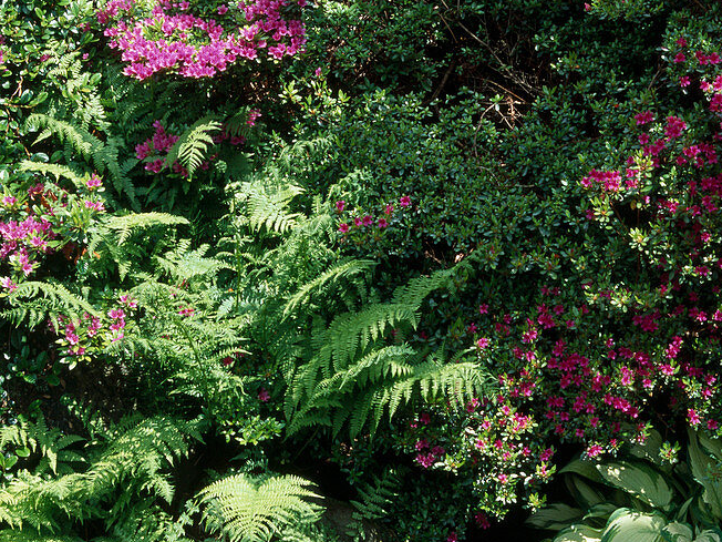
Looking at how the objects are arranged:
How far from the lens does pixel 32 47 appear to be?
13.7ft

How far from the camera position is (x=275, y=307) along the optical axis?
3.66 m

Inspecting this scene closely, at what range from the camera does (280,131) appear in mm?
4361

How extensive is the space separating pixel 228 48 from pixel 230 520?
7.44 feet

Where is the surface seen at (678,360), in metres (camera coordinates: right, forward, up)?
(1.31, 3.37, -0.37)

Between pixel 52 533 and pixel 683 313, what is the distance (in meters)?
2.64

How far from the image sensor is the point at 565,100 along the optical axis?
12.7ft

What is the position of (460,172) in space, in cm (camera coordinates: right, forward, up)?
(45, 375, 44)

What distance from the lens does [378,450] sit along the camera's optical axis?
12.1ft

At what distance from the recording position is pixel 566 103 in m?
3.82

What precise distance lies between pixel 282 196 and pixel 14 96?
1.38 m

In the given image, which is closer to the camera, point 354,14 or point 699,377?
point 699,377

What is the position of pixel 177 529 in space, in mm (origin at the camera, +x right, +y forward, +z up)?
(-671, 3086, -950)

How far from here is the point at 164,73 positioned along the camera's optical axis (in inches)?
169

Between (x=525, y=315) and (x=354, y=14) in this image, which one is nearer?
(x=525, y=315)

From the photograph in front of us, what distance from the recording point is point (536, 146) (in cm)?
377

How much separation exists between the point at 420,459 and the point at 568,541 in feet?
2.26

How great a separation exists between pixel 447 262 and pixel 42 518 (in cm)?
195

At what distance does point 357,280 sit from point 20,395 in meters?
1.52

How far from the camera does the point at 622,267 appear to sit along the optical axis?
3.42 m
